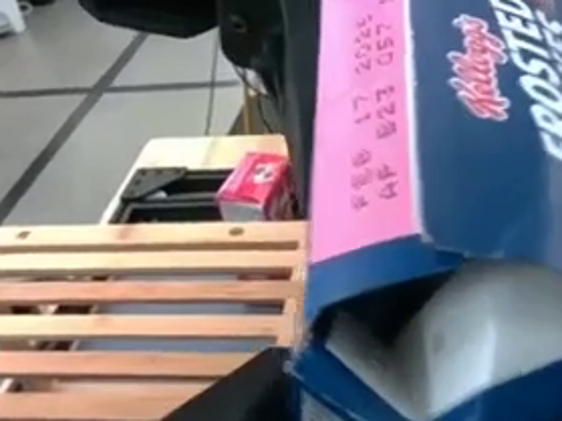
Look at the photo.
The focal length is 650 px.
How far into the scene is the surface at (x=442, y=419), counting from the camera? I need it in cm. The camera is 6.6 cm from the surface at (x=442, y=419).
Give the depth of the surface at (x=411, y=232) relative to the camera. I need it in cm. 6.5 cm from the camera.
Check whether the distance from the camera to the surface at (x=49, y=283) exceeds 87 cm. No.
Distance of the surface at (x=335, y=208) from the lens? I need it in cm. Close to 7.2 cm.
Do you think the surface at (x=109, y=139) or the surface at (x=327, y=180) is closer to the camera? The surface at (x=327, y=180) is closer.
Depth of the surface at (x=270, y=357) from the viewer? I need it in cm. It's 10.1 cm away.
